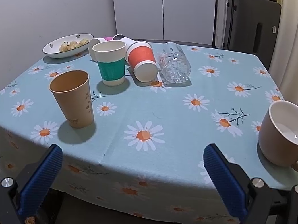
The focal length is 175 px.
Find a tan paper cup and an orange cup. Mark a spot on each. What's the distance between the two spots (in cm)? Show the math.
Tan paper cup: pixel (74, 101), depth ≈ 26.7 cm
Orange cup: pixel (141, 63), depth ≈ 38.3 cm
Gap in the image plane ≈ 14.1 cm
Depth gap = 38.3 - 26.7 = 11.6 cm
Total distance = √(gap in the image plane² + depth gap²) = √(14.1² + 11.6²) = 18.3 cm
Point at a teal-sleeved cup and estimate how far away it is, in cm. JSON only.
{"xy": [110, 64], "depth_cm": 37.4}
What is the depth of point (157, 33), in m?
1.69
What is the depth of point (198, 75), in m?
0.42
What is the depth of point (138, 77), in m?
0.40
